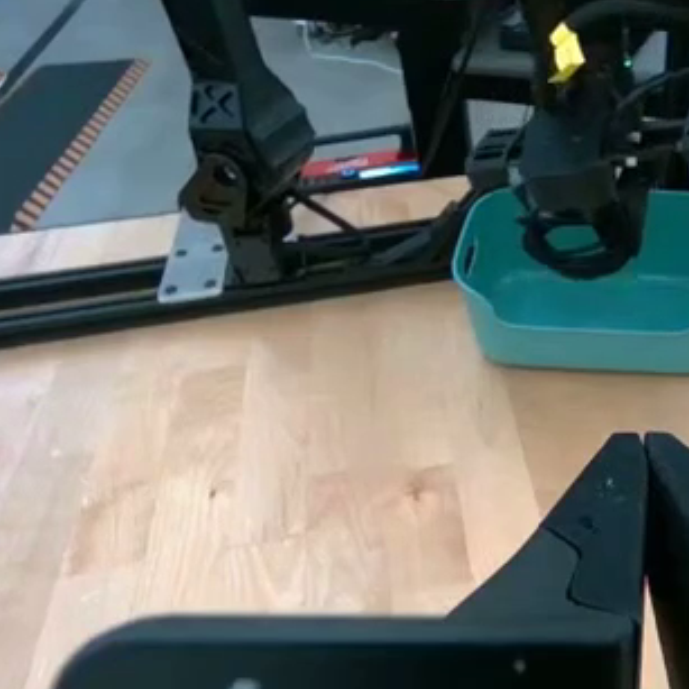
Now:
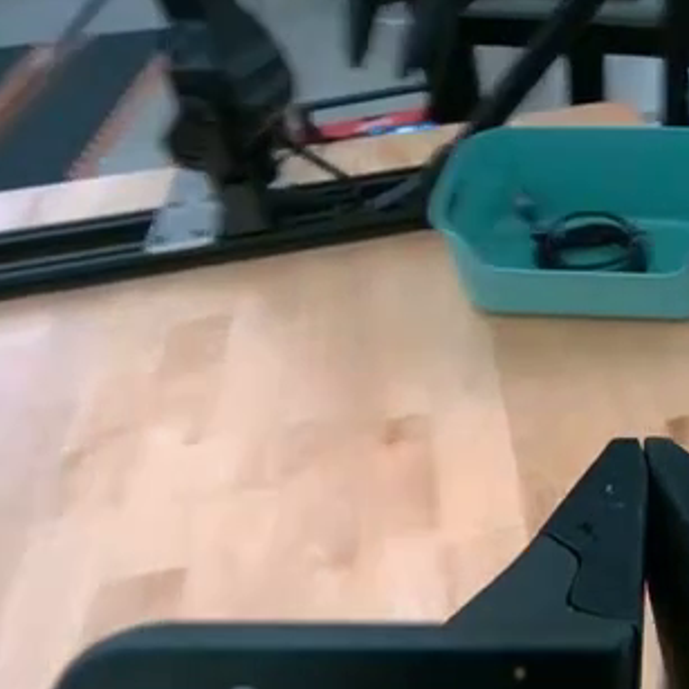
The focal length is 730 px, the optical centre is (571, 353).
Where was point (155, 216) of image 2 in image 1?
[165, 265]
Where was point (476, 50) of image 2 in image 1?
[467, 104]
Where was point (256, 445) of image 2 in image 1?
[281, 497]
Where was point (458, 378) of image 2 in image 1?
[477, 430]
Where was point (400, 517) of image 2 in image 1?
[430, 568]
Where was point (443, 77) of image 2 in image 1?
[441, 133]
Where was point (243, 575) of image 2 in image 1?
hidden
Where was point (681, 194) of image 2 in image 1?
[682, 253]
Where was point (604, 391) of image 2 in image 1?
hidden
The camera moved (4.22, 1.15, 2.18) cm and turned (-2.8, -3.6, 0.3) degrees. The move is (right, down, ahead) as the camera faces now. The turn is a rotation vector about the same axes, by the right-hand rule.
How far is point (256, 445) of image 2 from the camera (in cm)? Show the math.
In image 1: (281, 497)
Lens distortion: small
Without the rotation = (281, 497) rotated by (2.8, 3.6, -0.3) degrees = (336, 459)
Shift in x = 336 - 256 = 80 px
Pixels from centre = 336 - 571 = -235 px
Depth = (focal length · move right - pixels from centre · move ahead) / shift = (730 · 4.22 - (-235) · 2.18) / 80 = (3080.6 - (-512.3)) / 80 = 3592.9 / 80 = 44.9 cm
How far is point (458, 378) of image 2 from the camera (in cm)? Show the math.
In image 1: (477, 430)
Lens distortion: small
Without the rotation = (477, 430) rotated by (2.8, 3.6, -0.3) degrees = (524, 394)
Shift in x = 524 - 458 = 66 px
Pixels from centre = 524 - 571 = -47 px
Depth = (focal length · move right - pixels from centre · move ahead) / shift = (730 · 4.22 - (-47) · 2.18) / 66 = (3080.6 - (-102.46)) / 66 = 3183.06 / 66 = 48.2 cm
